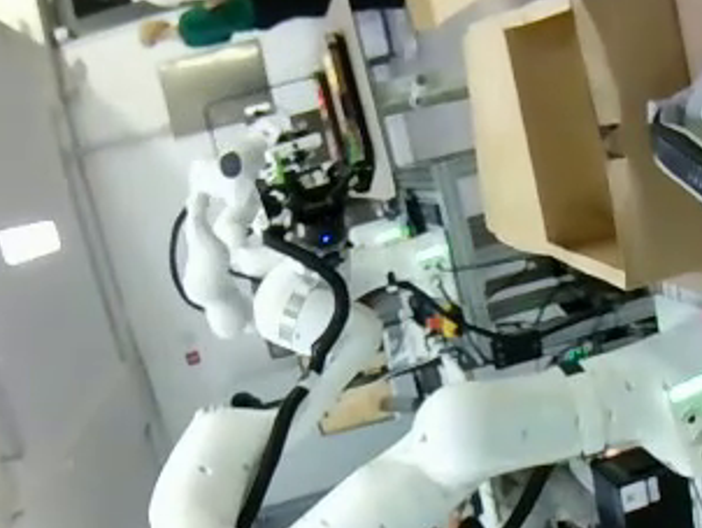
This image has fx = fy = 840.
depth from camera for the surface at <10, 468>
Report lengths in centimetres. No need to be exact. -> About 328 cm.
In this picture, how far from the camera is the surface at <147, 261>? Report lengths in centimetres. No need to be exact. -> That's 563 cm.
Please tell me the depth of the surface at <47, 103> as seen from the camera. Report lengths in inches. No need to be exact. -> The surface at <47, 103> sits about 202 in away.
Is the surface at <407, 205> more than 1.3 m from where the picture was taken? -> Yes.
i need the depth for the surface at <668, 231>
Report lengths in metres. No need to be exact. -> Roughly 0.64 m from the viewpoint.
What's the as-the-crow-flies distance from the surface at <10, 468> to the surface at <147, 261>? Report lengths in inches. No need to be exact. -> Close to 98 in.
